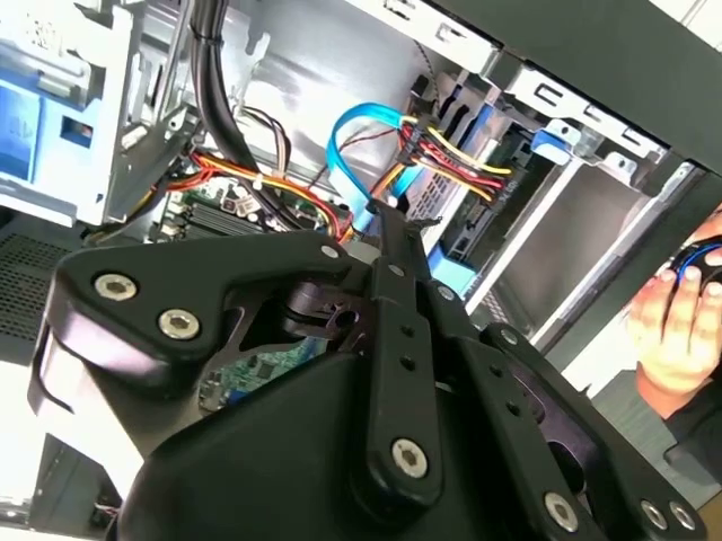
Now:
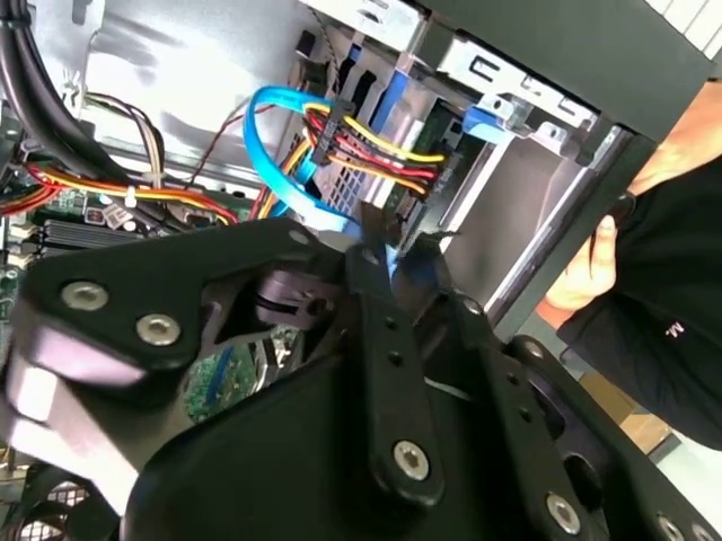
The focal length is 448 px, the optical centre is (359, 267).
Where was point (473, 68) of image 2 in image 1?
[538, 93]
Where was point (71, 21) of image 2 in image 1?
[244, 52]
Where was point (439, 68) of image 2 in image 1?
[507, 90]
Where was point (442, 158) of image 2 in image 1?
[510, 171]
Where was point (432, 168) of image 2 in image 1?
[500, 180]
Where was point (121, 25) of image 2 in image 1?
[277, 61]
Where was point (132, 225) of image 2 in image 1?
[254, 217]
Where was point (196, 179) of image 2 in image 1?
[312, 189]
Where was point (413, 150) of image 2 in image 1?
[486, 163]
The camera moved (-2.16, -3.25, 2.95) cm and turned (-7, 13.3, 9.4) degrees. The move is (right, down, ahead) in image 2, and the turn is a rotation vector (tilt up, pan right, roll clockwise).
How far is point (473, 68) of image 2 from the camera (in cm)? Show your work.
In image 1: (538, 93)
Lens distortion: small
With the camera's turn undone = (538, 93) rotated by (7, -13.3, -9.4) degrees = (398, 20)
Parallax in x = 398 - 473 = -75 px
Pixels from centre = 398 - 359 = 39 px
Depth = (focal length · move right - pixels from centre · move ahead) / parallax = (448 · (-2.16) - 39 · 2.95) / (-75) = (-967.68 - 115.05) / (-75) = -1082.73 / (-75) = 14.4 cm
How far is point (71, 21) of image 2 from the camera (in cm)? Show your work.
In image 1: (244, 52)
Lens distortion: small
With the camera's turn undone = (244, 52) rotated by (7, -13.3, -9.4) degrees = (64, -13)
Parallax in y = -13 - 21 = -34 px
Pixels from centre = -13 - 267 = -280 px
Depth = (focal length · move down - pixels from centre · move ahead) / parallax = (448 · (-3.25) - (-280) · 2.95) / (-34) = (-1456 - (-826)) / (-34) = -630 / (-34) = 18.5 cm
